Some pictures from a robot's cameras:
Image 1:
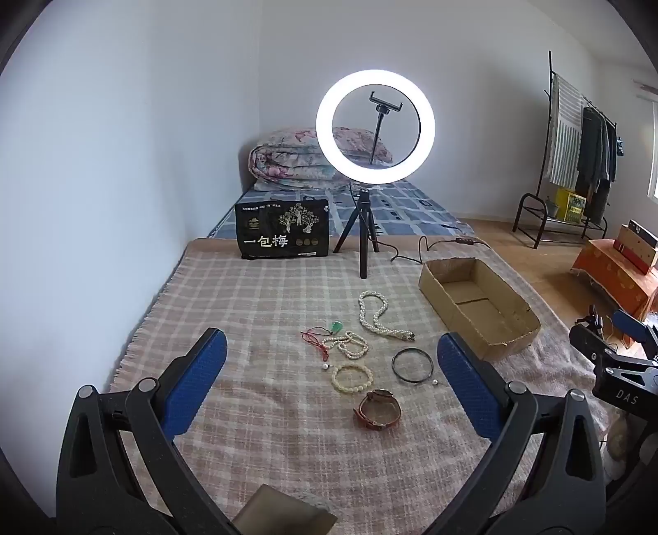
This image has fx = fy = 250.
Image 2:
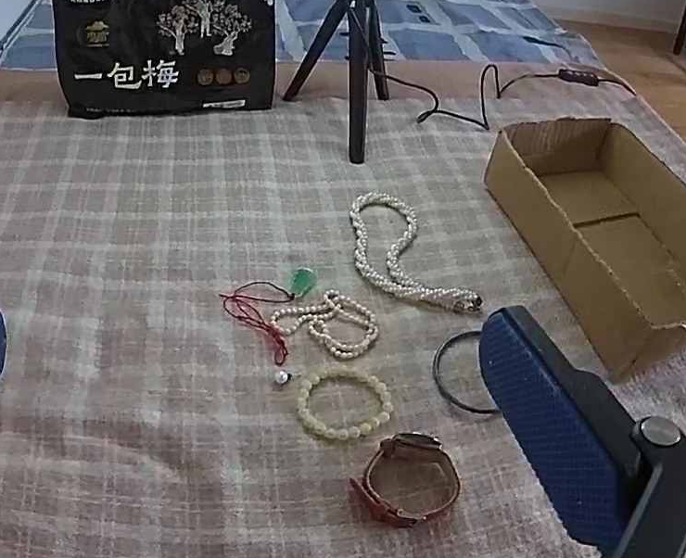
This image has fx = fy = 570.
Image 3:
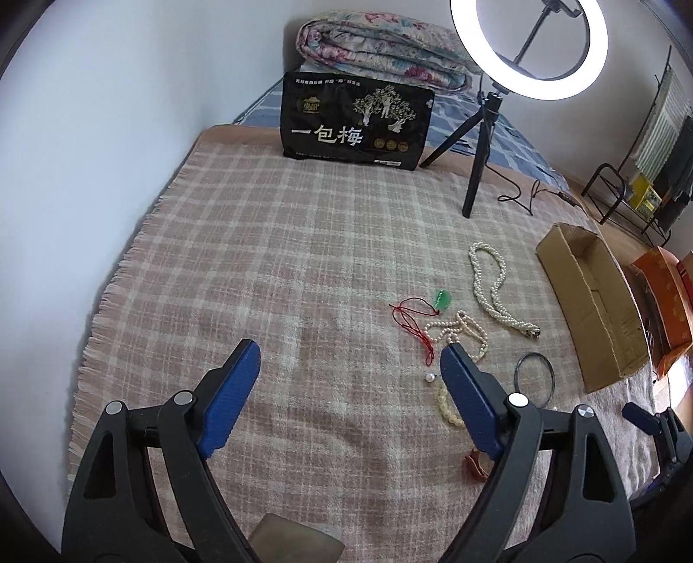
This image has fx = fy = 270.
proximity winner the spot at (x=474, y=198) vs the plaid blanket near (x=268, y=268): The plaid blanket near (x=268, y=268).
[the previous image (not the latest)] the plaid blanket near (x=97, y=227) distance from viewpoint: 0.441 m.
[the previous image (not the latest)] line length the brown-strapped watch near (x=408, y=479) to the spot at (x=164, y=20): 0.472 m.
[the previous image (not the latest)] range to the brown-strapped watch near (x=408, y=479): 0.339 m.
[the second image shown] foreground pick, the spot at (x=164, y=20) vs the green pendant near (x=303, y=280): The green pendant near (x=303, y=280).
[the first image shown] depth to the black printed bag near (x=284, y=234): 0.619 m.
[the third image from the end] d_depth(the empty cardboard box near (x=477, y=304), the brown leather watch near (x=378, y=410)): 0.185 m.
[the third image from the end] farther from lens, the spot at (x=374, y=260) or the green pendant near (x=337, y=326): The spot at (x=374, y=260).
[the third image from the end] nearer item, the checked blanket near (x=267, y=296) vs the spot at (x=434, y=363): The spot at (x=434, y=363).
